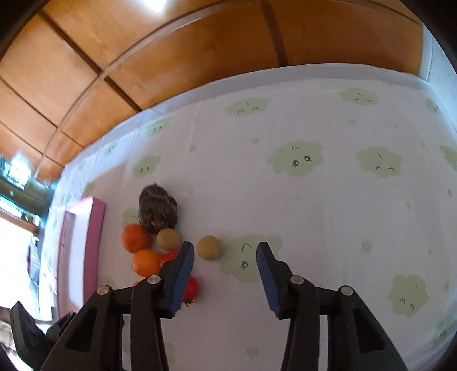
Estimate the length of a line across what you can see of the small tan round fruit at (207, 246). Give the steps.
Real span ≈ 2.4 cm
Opposite edges: (206, 236), (210, 260)
Span in pixels = sqrt((210 - 206)^2 + (260 - 236)^2) = 24 px
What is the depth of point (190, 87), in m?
0.337
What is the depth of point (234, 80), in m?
0.276
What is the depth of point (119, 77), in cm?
28.7
